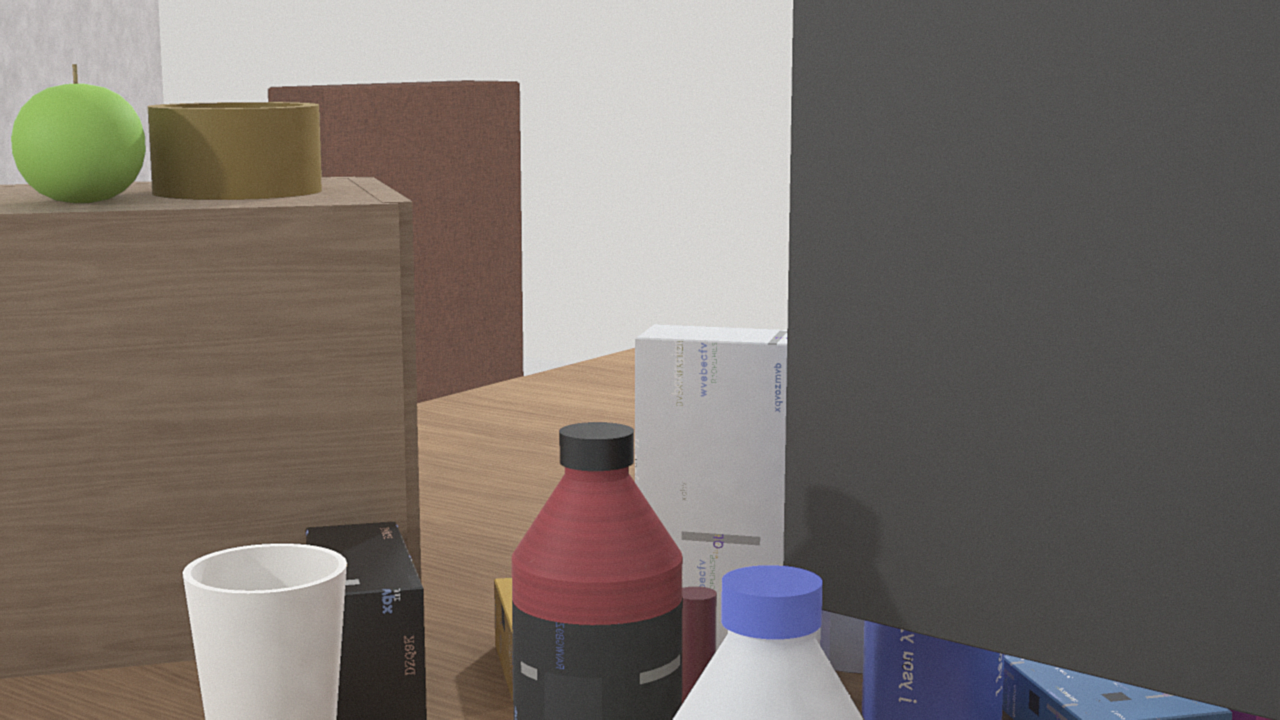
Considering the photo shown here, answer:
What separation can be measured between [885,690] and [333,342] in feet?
1.10

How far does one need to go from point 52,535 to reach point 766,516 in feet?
1.20

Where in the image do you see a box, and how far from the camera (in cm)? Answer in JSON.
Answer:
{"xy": [378, 623], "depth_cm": 80.3}

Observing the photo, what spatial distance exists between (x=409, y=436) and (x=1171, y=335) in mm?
434

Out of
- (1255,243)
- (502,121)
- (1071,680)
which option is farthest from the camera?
(502,121)

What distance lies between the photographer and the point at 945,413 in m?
0.69

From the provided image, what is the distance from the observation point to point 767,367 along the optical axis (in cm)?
80.2

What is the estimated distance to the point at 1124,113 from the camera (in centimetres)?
62.7

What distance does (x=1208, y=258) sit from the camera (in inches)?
24.23

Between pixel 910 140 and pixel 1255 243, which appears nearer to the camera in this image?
pixel 1255 243

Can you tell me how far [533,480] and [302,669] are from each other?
1.869ft

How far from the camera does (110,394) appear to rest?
866 mm

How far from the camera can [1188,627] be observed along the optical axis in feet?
2.10

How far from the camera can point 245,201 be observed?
899 millimetres

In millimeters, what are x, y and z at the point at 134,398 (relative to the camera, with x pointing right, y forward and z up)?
(-258, 869, -20)

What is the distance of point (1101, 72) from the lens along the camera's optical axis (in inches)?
24.81

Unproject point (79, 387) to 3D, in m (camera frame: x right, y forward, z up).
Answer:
(-0.283, 0.861, -0.014)

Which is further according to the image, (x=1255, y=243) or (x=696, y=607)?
(x=696, y=607)
